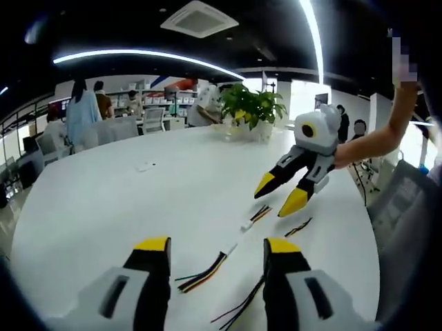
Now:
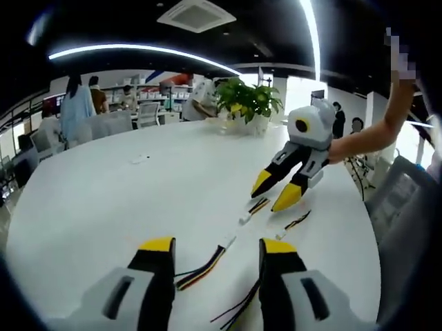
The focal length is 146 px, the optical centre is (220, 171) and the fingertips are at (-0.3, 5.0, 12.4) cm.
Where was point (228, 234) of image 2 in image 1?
[229, 242]
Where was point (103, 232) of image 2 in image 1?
[108, 237]
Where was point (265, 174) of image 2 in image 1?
[269, 177]
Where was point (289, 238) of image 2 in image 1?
[292, 240]
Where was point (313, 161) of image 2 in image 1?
[319, 166]
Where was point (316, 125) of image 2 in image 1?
[322, 130]
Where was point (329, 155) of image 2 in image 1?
[334, 160]
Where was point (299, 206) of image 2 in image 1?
[304, 212]
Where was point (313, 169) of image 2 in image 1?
[319, 174]
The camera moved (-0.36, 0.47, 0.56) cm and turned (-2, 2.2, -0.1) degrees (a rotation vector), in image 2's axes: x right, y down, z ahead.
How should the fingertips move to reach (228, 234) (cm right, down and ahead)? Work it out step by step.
In image 1: (229, 242)
Lens distortion: small
With the camera's turn undone = (229, 242) rotated by (2, -2.2, 0.1) degrees = (223, 236)
Disparity in x = 223 - 228 = -5 px, too small to triangulate
Estimated depth ~ 16.9 cm
Right of the camera ~ 1.0 cm
Down from the camera ~ 7.9 cm
From the fingertips = (right, down, depth) - fingertips = (1.0, 7.9, 16.9) - (-0.3, 5.0, 12.4) = (1.3, 2.9, 4.5) cm
Between the fingers? no
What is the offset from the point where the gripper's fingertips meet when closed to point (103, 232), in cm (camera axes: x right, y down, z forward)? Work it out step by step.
In image 1: (108, 237)
Lens distortion: too large to triangulate
Estimated depth ~ 13.9 cm
Right of the camera ~ -16.1 cm
Down from the camera ~ 8.5 cm
From the fingertips = (right, down, depth) - fingertips = (-16.1, 8.5, 13.9) - (-0.3, 5.0, 12.4) = (-15.8, 3.5, 1.5) cm
Between the fingers? no
